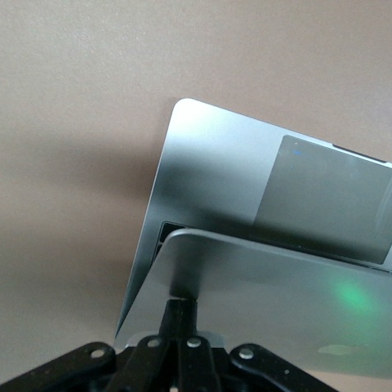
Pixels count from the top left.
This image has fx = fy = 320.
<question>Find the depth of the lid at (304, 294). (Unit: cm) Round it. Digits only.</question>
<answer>17</answer>
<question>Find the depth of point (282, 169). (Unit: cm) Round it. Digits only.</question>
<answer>24</answer>
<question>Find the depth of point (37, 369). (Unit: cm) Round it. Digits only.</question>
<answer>10</answer>
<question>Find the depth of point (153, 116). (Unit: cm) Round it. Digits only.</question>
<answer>22</answer>
